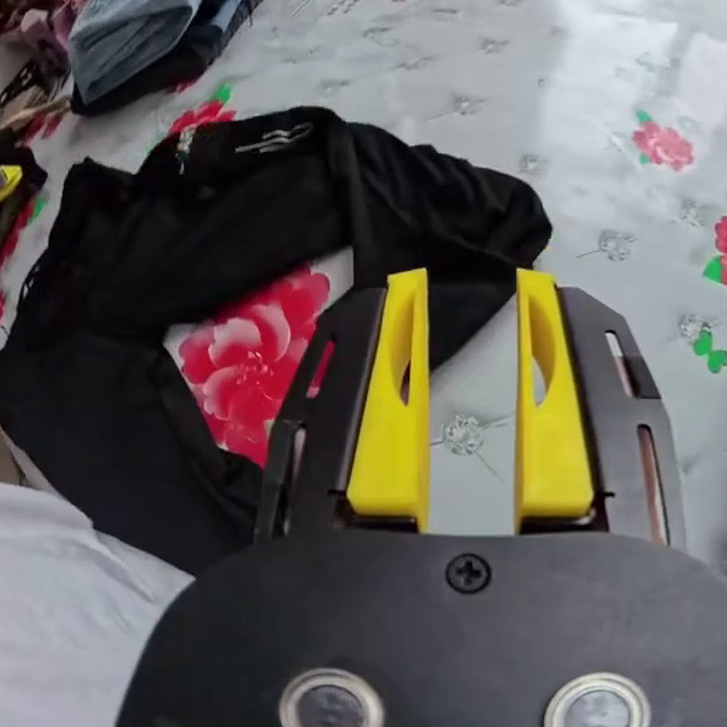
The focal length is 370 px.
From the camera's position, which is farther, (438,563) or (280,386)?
(280,386)

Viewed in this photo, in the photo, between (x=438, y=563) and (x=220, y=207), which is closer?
(x=438, y=563)

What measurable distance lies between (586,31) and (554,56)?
107 mm

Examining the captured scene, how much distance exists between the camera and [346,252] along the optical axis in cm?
38.3

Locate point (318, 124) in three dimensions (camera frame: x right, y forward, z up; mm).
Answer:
(-68, 397, 283)

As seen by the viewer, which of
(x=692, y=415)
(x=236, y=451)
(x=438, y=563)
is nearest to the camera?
(x=438, y=563)

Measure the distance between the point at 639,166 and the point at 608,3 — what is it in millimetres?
412

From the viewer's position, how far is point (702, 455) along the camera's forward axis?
25.6 centimetres

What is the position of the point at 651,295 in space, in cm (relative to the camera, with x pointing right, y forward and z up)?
(28.2, 29.0, 5.7)

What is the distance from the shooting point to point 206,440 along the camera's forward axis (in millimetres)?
369

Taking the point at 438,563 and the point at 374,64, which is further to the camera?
the point at 374,64

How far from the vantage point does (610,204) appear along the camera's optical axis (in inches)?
12.32

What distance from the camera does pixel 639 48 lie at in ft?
1.05

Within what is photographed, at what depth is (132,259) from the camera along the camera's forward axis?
45.3 centimetres

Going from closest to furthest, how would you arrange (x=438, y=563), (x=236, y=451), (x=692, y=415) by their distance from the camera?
(x=438, y=563) → (x=692, y=415) → (x=236, y=451)

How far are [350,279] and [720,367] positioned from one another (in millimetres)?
395

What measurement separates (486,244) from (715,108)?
439 mm

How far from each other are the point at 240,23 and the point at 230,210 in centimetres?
49.6

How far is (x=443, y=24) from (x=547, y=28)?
170 millimetres

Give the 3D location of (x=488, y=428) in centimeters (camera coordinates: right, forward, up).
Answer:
(10.7, 31.6, -6.0)

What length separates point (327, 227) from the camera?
38.7 cm

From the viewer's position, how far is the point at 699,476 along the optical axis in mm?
255

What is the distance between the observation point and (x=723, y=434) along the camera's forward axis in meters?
0.25
